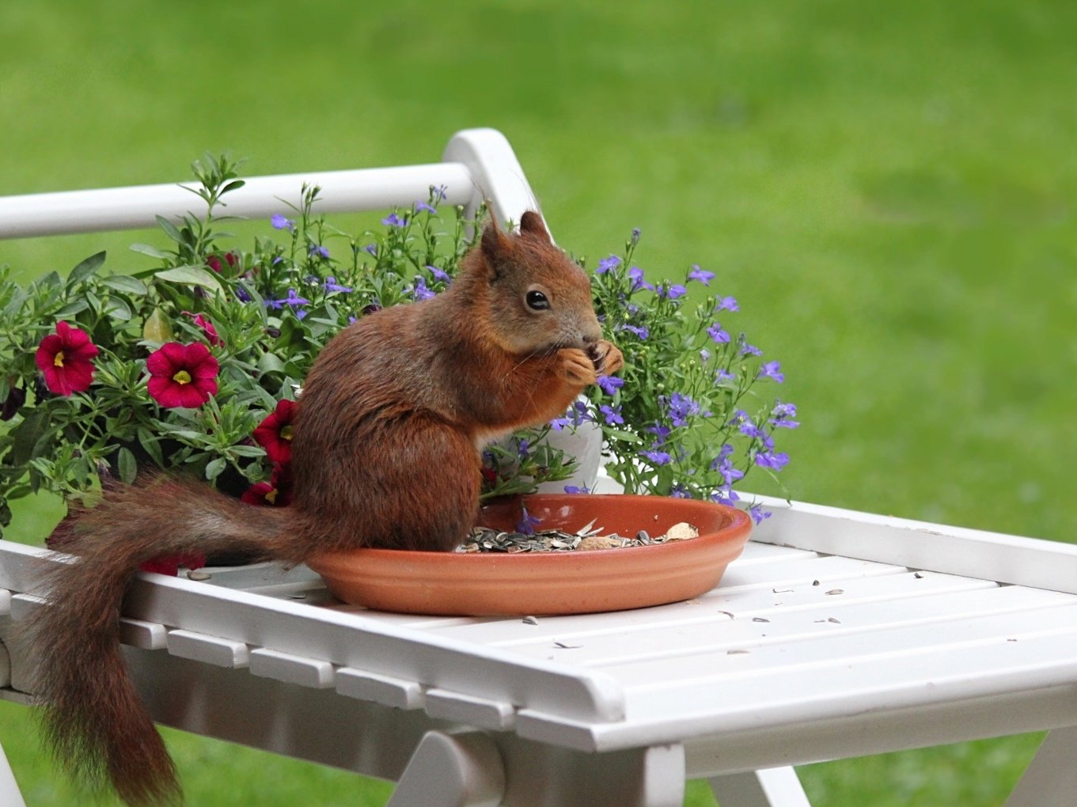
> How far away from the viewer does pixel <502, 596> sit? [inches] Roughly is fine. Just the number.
50
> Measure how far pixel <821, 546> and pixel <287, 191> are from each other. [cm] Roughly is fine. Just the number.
39
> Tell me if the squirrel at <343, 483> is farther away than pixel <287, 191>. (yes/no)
no
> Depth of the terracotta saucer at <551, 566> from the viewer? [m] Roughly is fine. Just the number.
1.25
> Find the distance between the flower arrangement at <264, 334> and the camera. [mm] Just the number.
1439
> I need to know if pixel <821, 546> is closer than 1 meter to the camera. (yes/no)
no
